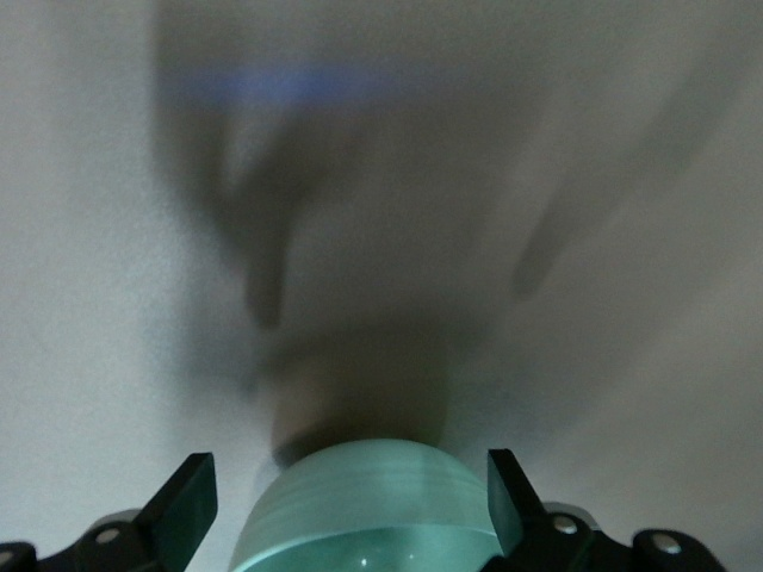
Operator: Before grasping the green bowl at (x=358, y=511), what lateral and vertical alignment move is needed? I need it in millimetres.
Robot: Right: 2 mm, then down: 18 mm
